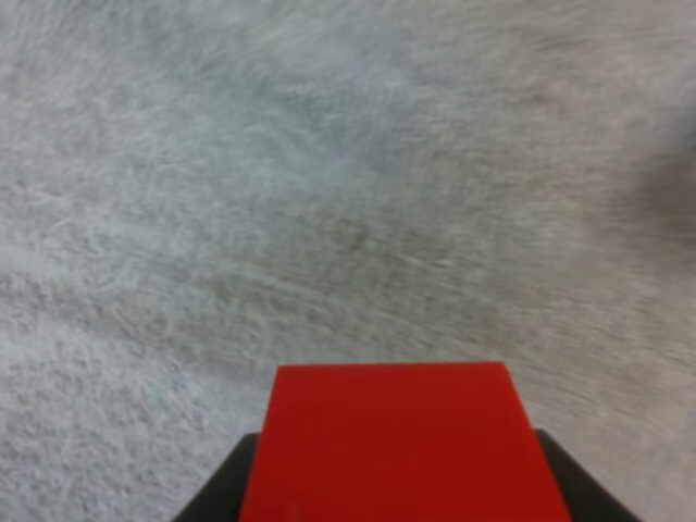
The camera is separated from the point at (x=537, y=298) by 21 cm.
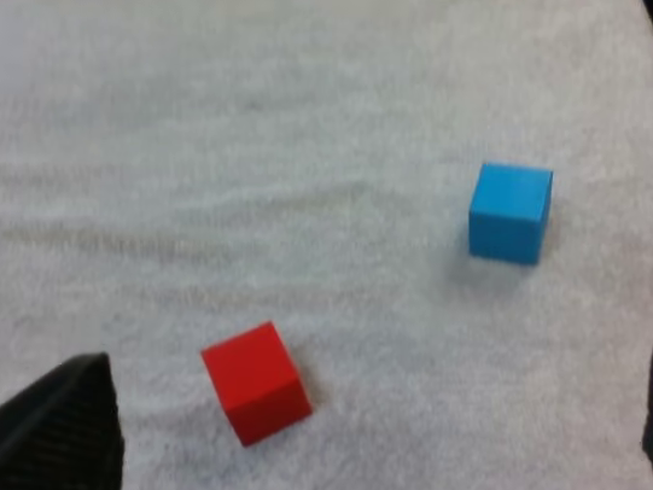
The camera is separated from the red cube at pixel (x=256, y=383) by 35 cm.
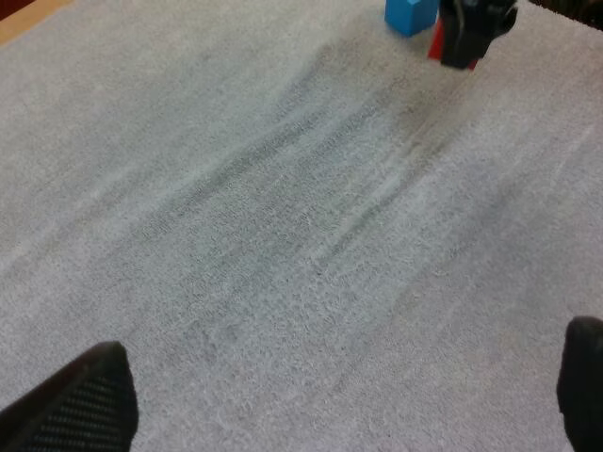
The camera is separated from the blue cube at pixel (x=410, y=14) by 59 cm.
